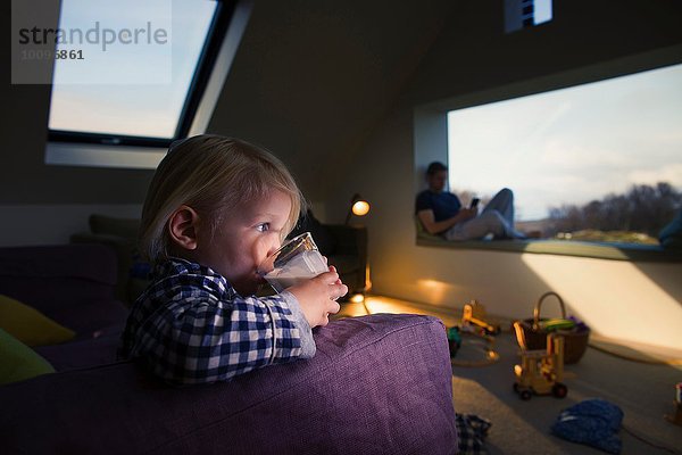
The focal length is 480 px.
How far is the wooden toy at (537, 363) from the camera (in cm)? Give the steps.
Endpoints: (522, 323), (523, 399)
True size ~ 35.6 cm
Apparent size = sqrt((523 - 522)**2 + (399 - 323)**2) = 76 px
Depth = focal length * true size / apparent size = 480 * 35.6 / 76 = 224.8 cm
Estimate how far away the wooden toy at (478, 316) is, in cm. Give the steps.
Endpoints: (462, 311), (500, 327)
True size ~ 27.5 cm
Apparent size = sqrt((500 - 462)**2 + (327 - 311)**2) = 41 px
Depth = focal length * true size / apparent size = 480 * 27.5 / 41 = 322.0 cm
